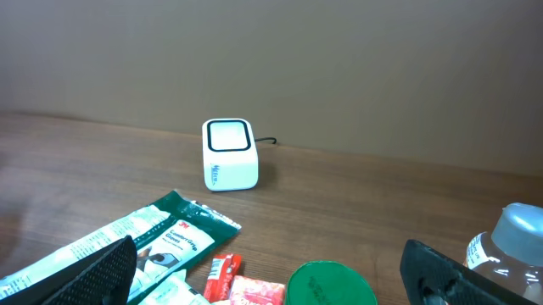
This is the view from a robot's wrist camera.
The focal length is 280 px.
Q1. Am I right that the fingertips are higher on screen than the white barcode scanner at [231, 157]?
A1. No.

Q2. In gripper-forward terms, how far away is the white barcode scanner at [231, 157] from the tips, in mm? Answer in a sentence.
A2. Only counting the approach direction, the white barcode scanner at [231, 157] is forward of the fingertip plane by 330 mm.

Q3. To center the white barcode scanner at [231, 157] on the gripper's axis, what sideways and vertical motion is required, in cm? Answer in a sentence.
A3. To line the gripper up with the white barcode scanner at [231, 157] in its own frame, it should move 6.3 cm to the left and 12.2 cm down.

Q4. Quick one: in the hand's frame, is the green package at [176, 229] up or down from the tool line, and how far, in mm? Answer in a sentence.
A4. The TCP, moving up or down in gripper coordinates to center on the green package at [176, 229], needs to go 166 mm down.

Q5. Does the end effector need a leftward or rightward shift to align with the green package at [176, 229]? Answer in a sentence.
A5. Relative to my fingers, the green package at [176, 229] is on my left.

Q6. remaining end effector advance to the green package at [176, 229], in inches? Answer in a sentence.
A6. Measured along the approach axis, the fingertips are short of the green package at [176, 229] by 8.2 in.

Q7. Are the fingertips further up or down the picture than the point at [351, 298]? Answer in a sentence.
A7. In the picture, the fingertips appear further up.

